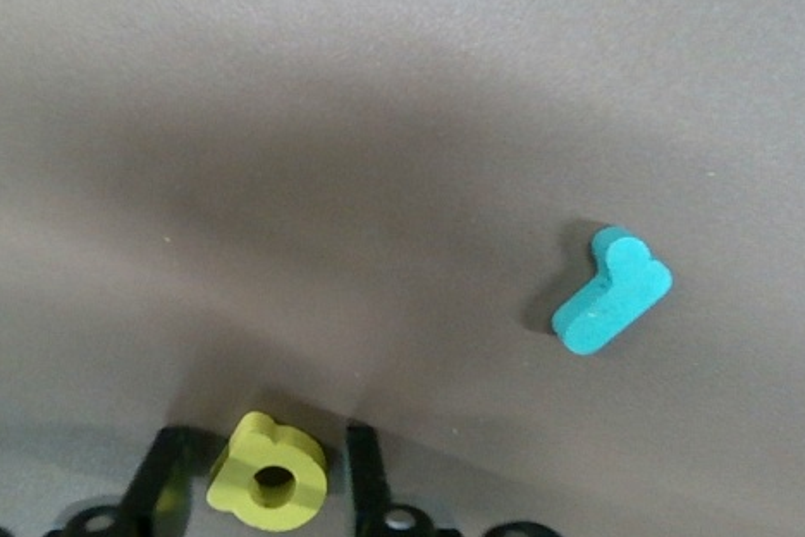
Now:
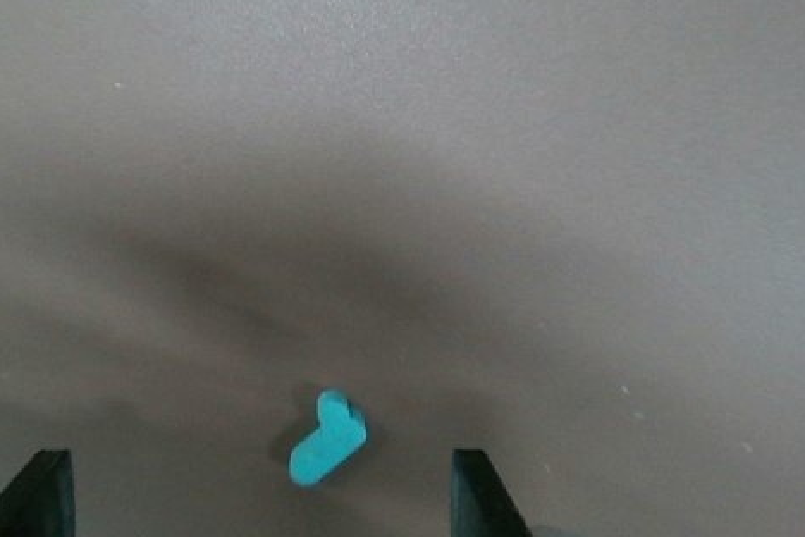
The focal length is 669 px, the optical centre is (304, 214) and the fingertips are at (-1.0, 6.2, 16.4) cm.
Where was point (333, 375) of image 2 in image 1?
[613, 205]
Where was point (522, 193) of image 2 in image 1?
out of view
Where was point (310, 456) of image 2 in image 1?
[593, 316]
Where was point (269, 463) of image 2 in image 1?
[518, 331]
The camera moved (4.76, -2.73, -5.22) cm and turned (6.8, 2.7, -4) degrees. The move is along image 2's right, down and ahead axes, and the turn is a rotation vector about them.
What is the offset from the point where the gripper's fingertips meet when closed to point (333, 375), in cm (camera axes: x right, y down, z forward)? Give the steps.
In image 1: (613, 205)
Lens distortion: small
Corrected for the turn = (613, 205) rotated by (-6.8, -2.7, 4) degrees = (575, 304)
Disparity in x = 575 − 333 = 242 px
Pixels from centre = 575 − 304 = 271 px
Depth = (focal length × move right − pixels from centre × move ahead) / disparity = (669 × 4.76 − 271 × (-5.22)) / 242 = (3184.44 − (-1414.62)) / 242 = 4599.06 / 242 = 19.0 cm
Right of the camera = (x − centre x) × depth / focal length = (333 − 304) × 19.0 / 669 = 0.8 cm
Down from the camera = (y − centre y) × depth / focal length = (375 − 214) × 19.0 / 669 = 4.6 cm
From the fingertips = (right, down, depth) − fingertips = (0.8, 4.6, 19.0) − (-1.0, 6.2, 16.4) = (1.8, -1.6, 2.6) cm
Would the fingertips close on that exact spot? no
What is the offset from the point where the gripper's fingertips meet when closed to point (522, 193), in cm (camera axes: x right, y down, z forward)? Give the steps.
In image 1: out of view, so can't triangulate
Depth by eye ≈ 17.8 cm
Right of the camera = (x − centre x) × depth / focal length = (522 − 304) × 17.8 / 669 = 5.8 cm
Down from the camera = (y − centre y) × depth / focal length = (193 − 214) × 17.8 / 669 = -0.6 cm
From the fingertips = (right, down, depth) − fingertips = (5.8, -0.6, 17.8) − (-1.0, 6.2, 16.4) = (6.8, -6.8, 1.4) cm
Would the fingertips close on that exact spot? no
